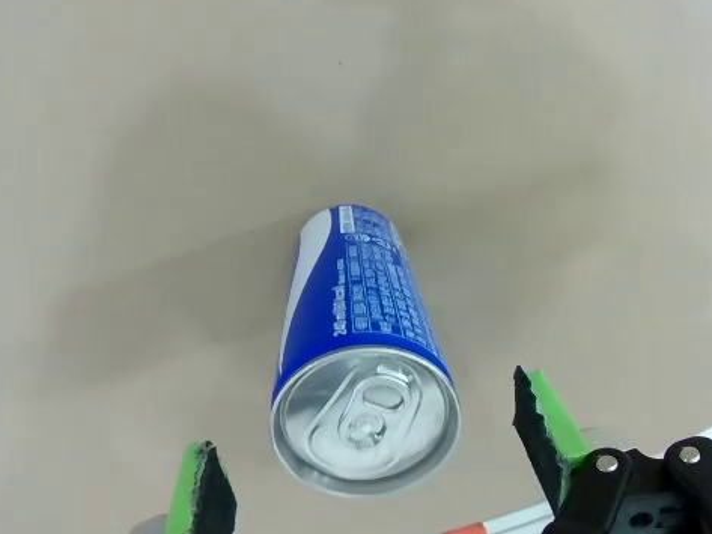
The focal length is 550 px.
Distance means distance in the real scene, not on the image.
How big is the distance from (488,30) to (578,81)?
50 millimetres

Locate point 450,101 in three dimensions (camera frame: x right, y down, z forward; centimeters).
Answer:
(4.3, -7.4, 23.6)

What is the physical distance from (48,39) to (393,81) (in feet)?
0.536

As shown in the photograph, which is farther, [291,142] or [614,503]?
[291,142]

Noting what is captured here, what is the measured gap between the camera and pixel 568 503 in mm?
83

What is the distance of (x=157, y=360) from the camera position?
282 millimetres

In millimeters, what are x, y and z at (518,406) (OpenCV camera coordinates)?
(42, 36, 133)

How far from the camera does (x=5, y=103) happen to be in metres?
0.223

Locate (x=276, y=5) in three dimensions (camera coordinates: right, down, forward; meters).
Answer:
(-0.034, -0.113, 0.216)

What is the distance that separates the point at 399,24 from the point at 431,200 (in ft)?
0.270

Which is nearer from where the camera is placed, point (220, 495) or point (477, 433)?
point (220, 495)

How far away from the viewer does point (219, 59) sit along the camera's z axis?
224 millimetres

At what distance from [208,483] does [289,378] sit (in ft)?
0.112

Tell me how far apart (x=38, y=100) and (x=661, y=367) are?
380mm

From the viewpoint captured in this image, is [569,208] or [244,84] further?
[569,208]

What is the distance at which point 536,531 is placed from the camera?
0.540 metres

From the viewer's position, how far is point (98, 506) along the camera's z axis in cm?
33.0

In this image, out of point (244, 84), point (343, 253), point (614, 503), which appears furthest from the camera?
point (244, 84)

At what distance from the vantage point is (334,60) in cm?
22.7

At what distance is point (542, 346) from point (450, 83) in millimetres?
151

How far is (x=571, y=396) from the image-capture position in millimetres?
305

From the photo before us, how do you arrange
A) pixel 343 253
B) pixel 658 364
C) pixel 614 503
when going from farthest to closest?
pixel 658 364
pixel 343 253
pixel 614 503

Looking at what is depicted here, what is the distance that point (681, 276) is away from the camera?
0.909 ft
